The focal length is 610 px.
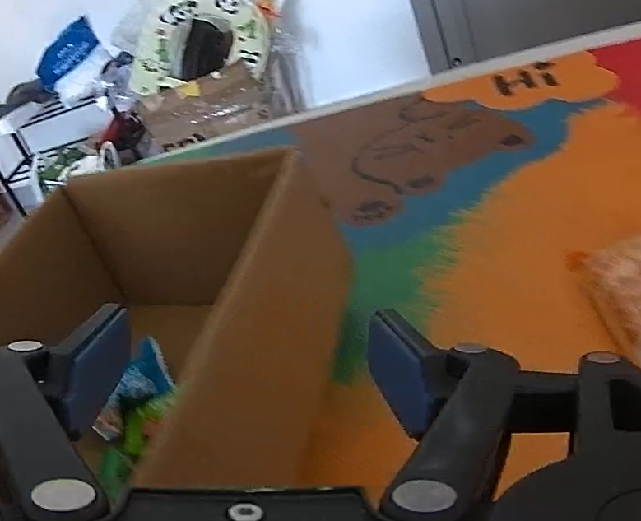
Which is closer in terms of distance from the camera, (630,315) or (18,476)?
(18,476)

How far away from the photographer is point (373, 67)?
1954 mm

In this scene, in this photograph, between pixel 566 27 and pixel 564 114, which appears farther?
pixel 566 27

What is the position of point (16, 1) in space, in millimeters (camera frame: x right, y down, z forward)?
(-1073, -906, 1856)

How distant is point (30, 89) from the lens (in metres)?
1.978

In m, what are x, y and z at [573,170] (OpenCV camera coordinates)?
(0.163, -0.052, 0.368)

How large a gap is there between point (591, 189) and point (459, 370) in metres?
0.293

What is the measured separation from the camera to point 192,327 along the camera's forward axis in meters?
0.353

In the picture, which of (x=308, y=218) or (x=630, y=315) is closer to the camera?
(x=630, y=315)

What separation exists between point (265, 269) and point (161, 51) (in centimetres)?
154.4

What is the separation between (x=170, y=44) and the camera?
5.257 feet

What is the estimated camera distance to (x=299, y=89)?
6.590 ft

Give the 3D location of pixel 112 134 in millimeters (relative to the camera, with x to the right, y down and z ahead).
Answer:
(-686, -409, 1924)

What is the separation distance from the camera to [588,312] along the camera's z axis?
0.283 m

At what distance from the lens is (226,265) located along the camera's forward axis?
34.1 cm

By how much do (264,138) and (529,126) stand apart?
24.0 cm

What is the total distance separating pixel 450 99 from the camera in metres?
0.494

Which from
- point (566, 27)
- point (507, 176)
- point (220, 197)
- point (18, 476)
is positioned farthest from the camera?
point (566, 27)

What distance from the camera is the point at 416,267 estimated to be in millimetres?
352

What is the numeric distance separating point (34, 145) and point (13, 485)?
7.896 feet

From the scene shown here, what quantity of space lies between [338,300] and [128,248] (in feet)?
0.452

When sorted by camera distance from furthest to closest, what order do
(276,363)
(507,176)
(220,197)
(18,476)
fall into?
1. (507,176)
2. (220,197)
3. (276,363)
4. (18,476)

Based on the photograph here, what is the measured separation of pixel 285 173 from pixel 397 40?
1.775 m
